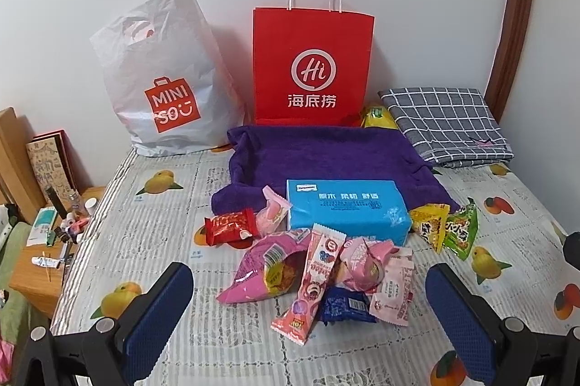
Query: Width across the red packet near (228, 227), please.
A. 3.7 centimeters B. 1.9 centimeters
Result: A
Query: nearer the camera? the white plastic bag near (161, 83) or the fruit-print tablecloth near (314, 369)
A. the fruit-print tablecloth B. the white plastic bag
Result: A
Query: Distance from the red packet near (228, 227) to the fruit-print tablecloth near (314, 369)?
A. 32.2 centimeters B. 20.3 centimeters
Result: B
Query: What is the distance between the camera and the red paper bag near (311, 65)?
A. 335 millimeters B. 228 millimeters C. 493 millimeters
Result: C
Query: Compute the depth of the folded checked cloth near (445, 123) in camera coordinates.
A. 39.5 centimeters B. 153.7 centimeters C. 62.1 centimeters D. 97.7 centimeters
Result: C
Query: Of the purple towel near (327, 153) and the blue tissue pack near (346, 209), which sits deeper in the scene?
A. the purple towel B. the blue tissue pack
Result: A
